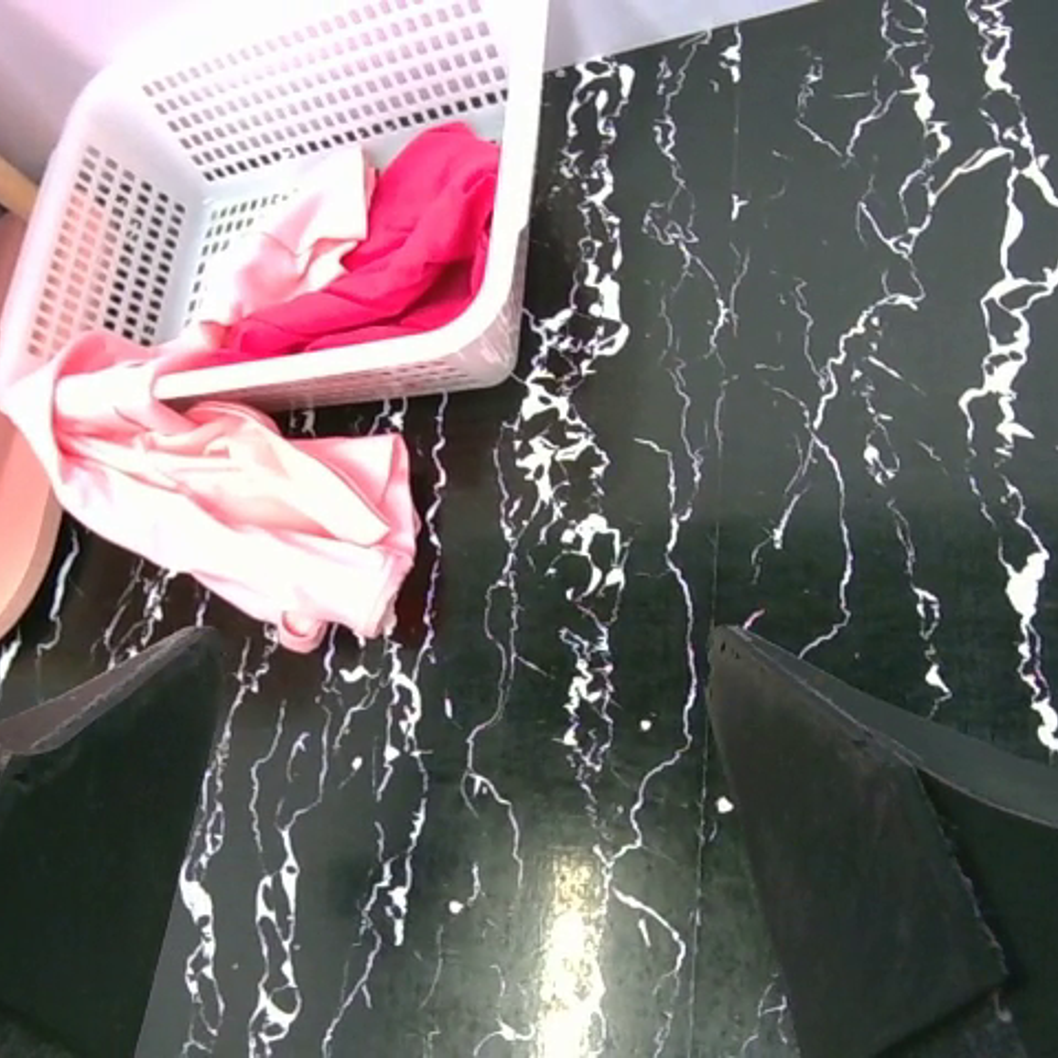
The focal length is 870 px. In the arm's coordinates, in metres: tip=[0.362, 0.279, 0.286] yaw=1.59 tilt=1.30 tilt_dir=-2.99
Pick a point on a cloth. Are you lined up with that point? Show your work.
Cloth: pixel (411, 276)
Spot straight below the gripper: (740, 799)
Error right in the image ≈ -0.116 m
Error up in the image ≈ 0.256 m
Image right, in the arm's axes = (cos(yaw), sin(yaw)) = (cos(1.59), sin(1.59)) = (-0.019, 1.000)
Image up, in the arm's axes = (-sin(yaw), cos(yaw)) = (-1.000, -0.019)
Move = error right × image right + error up × image up = -0.116 × (-0.019, 1.000) + 0.256 × (-1.000, -0.019) = (-0.254, -0.121) m
New position = tip + move = (0.362, 0.279) + (-0.254, -0.121) = (0.108, 0.158) m
Distance to move = √((-0.254)² + (-0.121)²) = 0.281 m
Lined up (within 0.02 m)? 0.281 ≥ 0.02, so no
